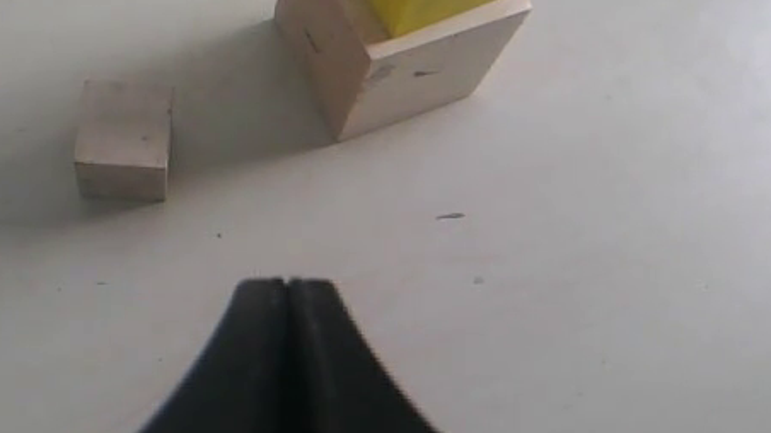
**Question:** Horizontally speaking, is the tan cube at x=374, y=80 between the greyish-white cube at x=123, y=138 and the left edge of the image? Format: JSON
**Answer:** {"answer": "no"}

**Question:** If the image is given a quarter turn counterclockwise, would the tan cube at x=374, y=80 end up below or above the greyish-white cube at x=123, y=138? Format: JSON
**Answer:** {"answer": "above"}

